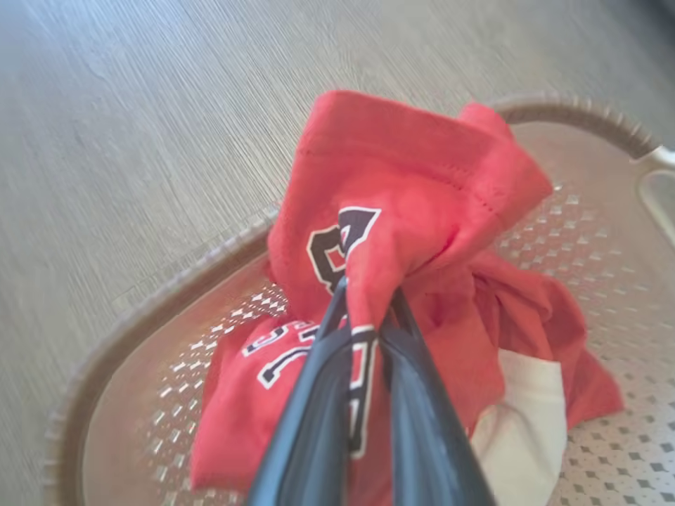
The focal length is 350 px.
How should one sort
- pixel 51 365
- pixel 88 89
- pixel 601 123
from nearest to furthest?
pixel 601 123 < pixel 51 365 < pixel 88 89

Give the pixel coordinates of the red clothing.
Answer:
[410,183]

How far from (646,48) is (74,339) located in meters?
0.60

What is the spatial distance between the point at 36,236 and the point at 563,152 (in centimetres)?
40.3

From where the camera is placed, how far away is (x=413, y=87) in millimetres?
315

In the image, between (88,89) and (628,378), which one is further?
(88,89)

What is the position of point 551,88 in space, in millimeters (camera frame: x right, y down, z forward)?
(208, -162, 306)

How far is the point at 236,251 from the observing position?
0.449ft

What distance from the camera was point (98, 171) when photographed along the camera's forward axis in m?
0.32

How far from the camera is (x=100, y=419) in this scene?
0.14 metres

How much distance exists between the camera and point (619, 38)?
0.31m

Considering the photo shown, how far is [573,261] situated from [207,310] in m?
0.21

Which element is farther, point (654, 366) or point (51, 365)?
point (51, 365)

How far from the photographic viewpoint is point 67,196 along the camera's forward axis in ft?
1.05

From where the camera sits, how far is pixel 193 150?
0.32 metres

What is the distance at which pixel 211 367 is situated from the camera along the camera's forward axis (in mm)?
170

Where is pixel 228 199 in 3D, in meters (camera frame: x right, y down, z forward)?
(-0.093, -0.046, 0.308)

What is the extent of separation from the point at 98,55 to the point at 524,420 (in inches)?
18.26
